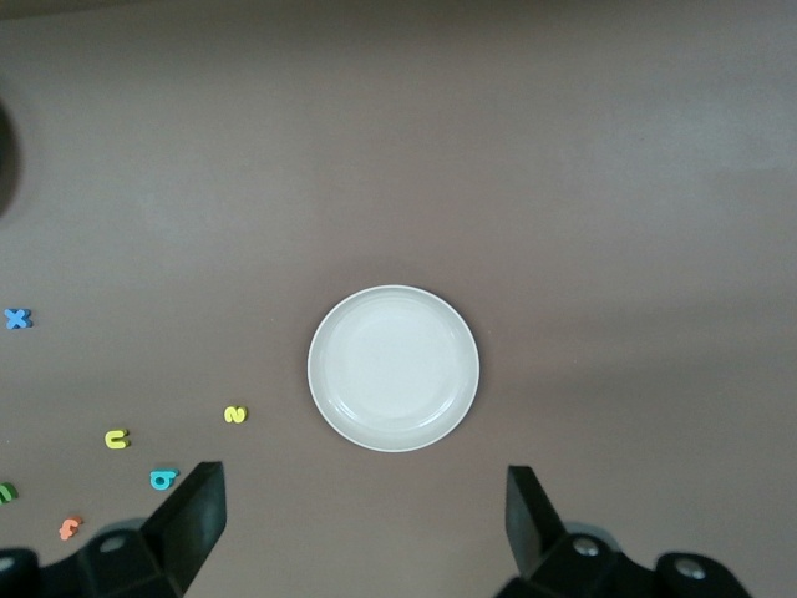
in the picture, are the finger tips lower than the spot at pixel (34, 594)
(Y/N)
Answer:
N
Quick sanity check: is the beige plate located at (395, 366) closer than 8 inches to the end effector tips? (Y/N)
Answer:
N
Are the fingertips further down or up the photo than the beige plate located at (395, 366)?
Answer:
down
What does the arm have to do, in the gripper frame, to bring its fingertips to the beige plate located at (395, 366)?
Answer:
right: 0.3 inches, down: 2.6 inches and forward: 16.0 inches
